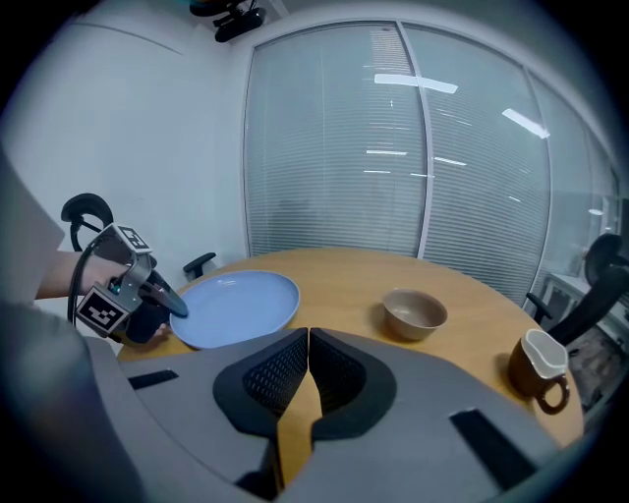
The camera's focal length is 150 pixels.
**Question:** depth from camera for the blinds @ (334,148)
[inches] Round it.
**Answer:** Close to 27 inches.

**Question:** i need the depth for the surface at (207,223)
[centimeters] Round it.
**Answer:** The camera is 92 centimeters from the surface at (207,223).

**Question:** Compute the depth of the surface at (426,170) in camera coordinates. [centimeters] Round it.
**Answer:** Around 57 centimeters.

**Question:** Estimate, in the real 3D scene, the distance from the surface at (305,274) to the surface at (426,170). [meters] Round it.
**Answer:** Estimated: 0.75 meters.

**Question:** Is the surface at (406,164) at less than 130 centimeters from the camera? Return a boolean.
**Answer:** True

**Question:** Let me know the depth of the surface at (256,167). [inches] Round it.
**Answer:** 33 inches from the camera.

